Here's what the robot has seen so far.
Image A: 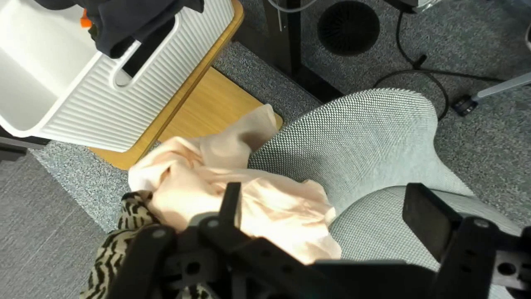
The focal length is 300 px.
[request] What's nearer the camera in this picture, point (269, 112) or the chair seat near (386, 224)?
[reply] Point (269, 112).
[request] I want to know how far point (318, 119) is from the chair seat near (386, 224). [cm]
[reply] 38.1 centimetres.
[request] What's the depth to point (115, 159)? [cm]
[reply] 43.9 centimetres.
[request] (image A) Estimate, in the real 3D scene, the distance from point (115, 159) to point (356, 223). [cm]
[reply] 42.7 centimetres.
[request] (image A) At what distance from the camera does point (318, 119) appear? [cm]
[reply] 27.8 centimetres.
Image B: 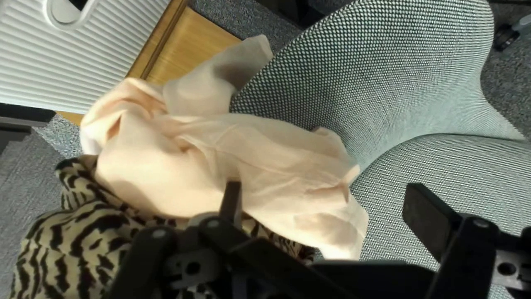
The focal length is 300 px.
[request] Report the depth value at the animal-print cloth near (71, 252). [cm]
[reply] 14.1 centimetres.
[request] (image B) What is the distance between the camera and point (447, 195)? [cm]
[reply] 48.2 centimetres.
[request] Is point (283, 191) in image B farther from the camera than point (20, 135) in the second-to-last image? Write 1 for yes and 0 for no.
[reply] 0
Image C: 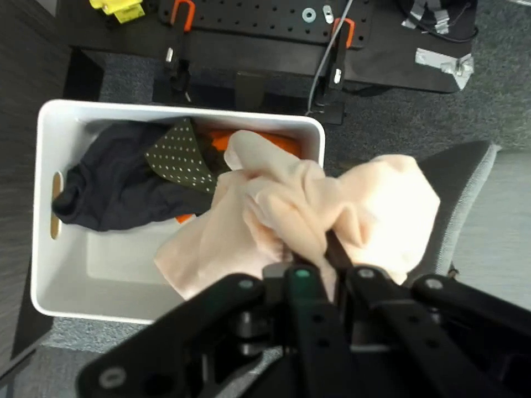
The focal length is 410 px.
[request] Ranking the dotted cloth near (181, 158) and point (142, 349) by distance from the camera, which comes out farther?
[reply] The dotted cloth near (181, 158).
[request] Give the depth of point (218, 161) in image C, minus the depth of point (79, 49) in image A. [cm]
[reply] 11.9 centimetres.
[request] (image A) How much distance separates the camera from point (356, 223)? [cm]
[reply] 57.0 centimetres.
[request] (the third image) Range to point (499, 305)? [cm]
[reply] 11.4 centimetres.
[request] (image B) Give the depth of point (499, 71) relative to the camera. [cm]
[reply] 94.6 centimetres.
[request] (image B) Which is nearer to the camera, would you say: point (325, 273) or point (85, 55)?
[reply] Point (325, 273).
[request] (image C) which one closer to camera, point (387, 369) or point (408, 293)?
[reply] Point (387, 369).
